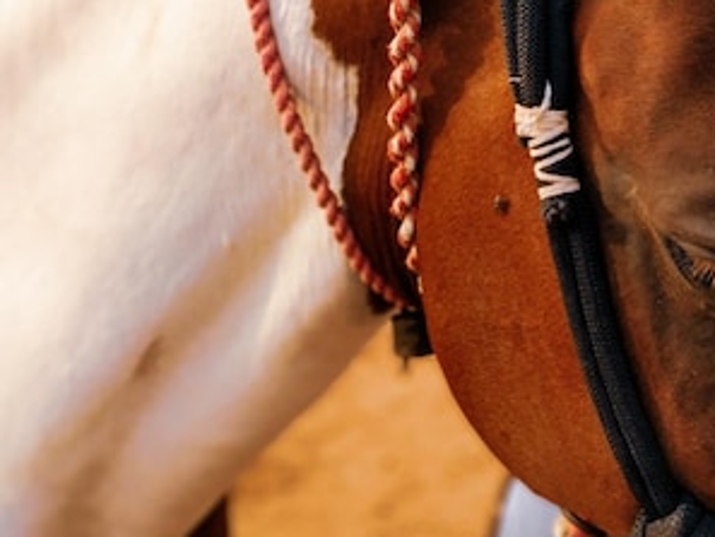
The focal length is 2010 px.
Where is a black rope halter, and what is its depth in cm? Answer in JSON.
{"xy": [588, 282], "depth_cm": 99.1}
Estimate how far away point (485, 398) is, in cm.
106.1
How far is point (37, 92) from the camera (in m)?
1.20
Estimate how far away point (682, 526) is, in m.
0.99
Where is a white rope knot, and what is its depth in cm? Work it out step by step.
Pixel: (547, 145)
Edges: (547, 85), (559, 198)
Apparent size = √((559 − 547)² + (198 − 85)²) = 114 px
True size ≈ 5.6 cm
Depth = focal length × true size ÷ apparent size = 2010 × 5.6 ÷ 114 = 98.7 cm
